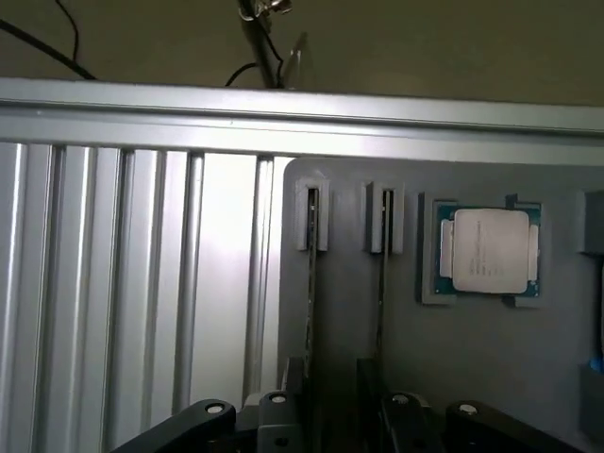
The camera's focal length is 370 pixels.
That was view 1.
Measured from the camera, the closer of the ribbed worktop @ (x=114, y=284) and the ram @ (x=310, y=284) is the ram.
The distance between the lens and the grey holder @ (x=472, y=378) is 19.5cm.
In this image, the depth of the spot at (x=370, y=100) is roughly 20.8cm.
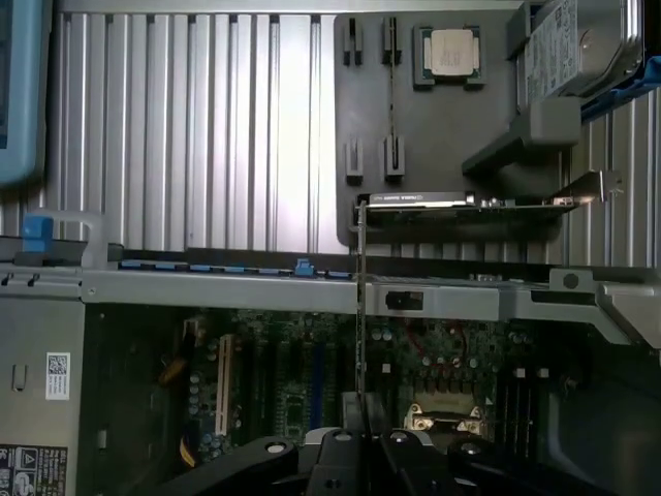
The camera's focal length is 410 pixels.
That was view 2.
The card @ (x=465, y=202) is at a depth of 29.7cm.
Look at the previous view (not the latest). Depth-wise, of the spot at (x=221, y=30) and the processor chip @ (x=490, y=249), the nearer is the processor chip @ (x=490, y=249).
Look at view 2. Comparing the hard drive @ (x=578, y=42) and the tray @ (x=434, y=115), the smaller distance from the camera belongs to the hard drive.
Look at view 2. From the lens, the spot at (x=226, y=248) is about 38.5cm away.
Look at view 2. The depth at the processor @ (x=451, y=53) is 36.0cm.
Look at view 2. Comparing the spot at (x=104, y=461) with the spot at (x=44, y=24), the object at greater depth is the spot at (x=44, y=24).
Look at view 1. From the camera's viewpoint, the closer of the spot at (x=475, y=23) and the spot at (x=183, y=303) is the spot at (x=183, y=303).
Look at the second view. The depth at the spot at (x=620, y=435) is 27.8cm.
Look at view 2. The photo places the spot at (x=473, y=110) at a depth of 37.3cm.
